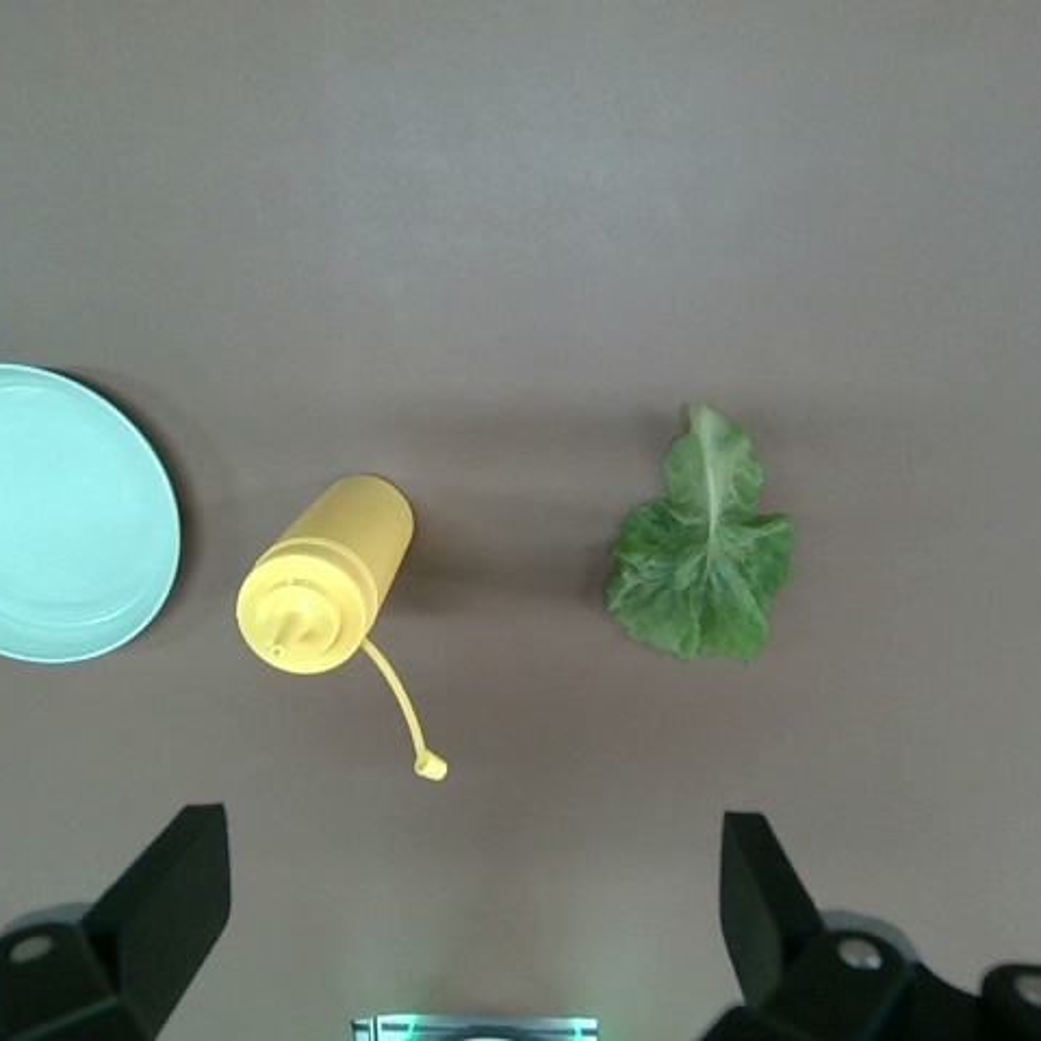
For a two-finger grasp, how wide is the green lettuce leaf at <695, 584>? Report lengths in m. Answer: 0.107 m
The yellow squeeze bottle at <313, 595> is how far from the camera? Report lengths in m. Answer: 0.386 m
Compute the depth of the mint-green plate at <24, 504> in camera coordinates. Report lengths in m. Answer: 0.550 m
Please report the distance between the lens and the green lettuce leaf at <695, 584>. Report lengths in m. Answer: 0.543 m
